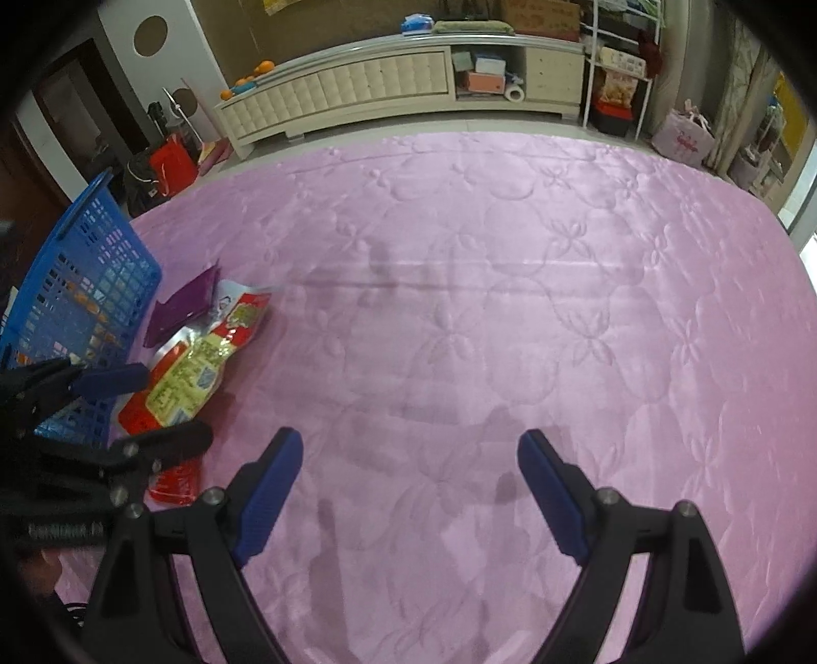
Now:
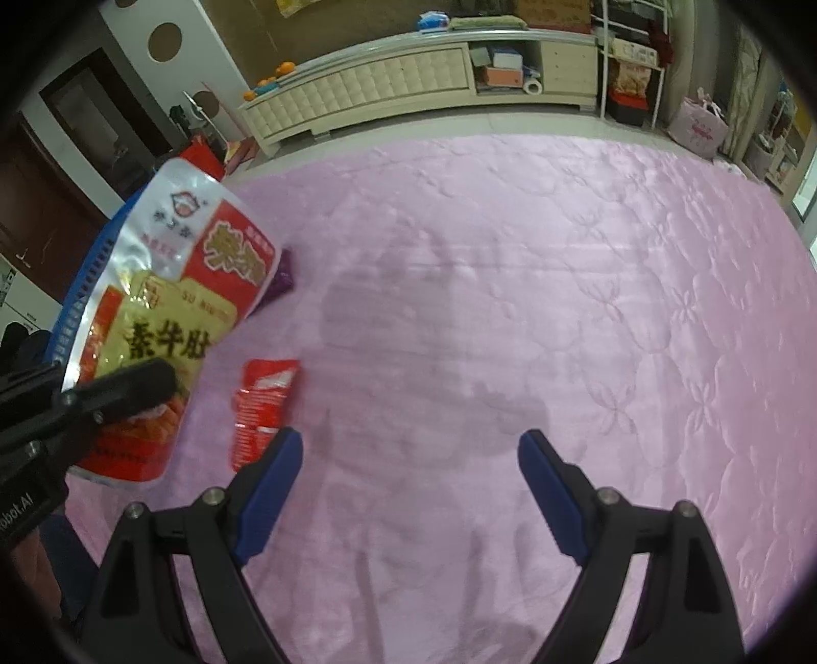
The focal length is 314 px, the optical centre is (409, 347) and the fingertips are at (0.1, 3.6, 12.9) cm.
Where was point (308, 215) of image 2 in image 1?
[246, 223]
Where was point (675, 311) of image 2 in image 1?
[675, 347]
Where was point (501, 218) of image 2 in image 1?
[463, 227]
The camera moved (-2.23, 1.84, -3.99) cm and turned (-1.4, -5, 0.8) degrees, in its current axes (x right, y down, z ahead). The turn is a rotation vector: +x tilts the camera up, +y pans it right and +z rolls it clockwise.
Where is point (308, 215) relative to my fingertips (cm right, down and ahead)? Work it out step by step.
Same point in image 1: (246, 223)
Lens distortion: too large to triangulate
Estimated depth ~ 27.6 cm
Right of the camera ~ -9.9 cm
Down from the camera ~ -12.8 cm
Offset = (right, down, depth) - fingertips = (-9.9, -12.8, 27.6) - (0.1, 3.6, 12.9) = (-10.0, -16.4, 14.7) cm
Would the fingertips close on that exact spot? no
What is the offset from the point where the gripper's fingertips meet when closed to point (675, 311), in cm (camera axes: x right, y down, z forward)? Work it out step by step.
Same point in image 1: (675, 347)
Lens distortion: too large to triangulate
Estimated depth ~ 15.3 cm
Right of the camera ~ 17.9 cm
Down from the camera ~ -2.4 cm
Offset = (right, down, depth) - fingertips = (17.9, -2.4, 15.3) - (0.1, 3.6, 12.9) = (17.8, -6.0, 2.4) cm
Would the fingertips close on that exact spot? no
